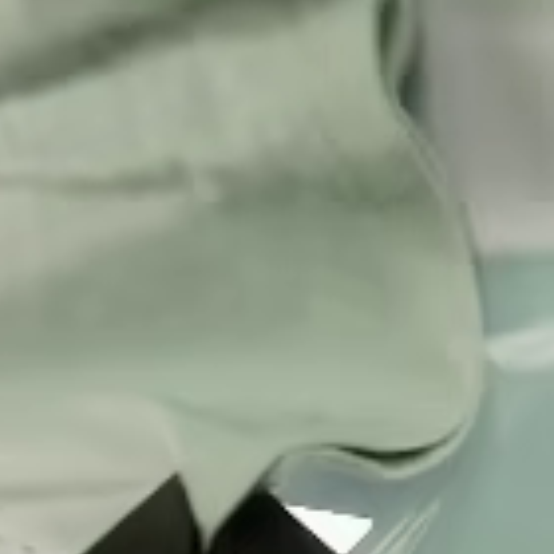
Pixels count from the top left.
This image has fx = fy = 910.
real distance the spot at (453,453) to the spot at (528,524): 22 mm
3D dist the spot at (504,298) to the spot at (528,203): 21 mm
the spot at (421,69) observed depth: 183 mm
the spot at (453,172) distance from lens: 188 mm
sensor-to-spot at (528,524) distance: 208 mm
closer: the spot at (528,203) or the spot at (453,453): the spot at (528,203)
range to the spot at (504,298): 192 mm
